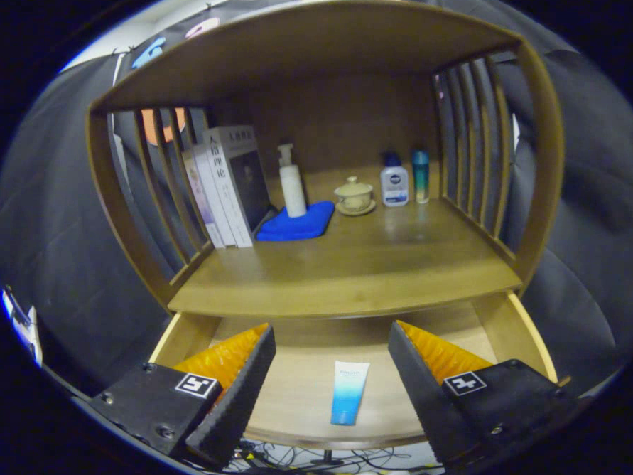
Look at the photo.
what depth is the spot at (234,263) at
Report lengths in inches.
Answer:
15.7 in
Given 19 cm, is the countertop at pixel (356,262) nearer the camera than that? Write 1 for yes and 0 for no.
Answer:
0
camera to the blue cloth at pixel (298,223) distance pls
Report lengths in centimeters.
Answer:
45.2 cm
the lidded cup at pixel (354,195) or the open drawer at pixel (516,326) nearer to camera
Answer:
The open drawer
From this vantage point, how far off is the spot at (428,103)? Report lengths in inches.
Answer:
15.0 in
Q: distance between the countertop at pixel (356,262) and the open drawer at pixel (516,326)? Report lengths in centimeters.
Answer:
26.0 cm
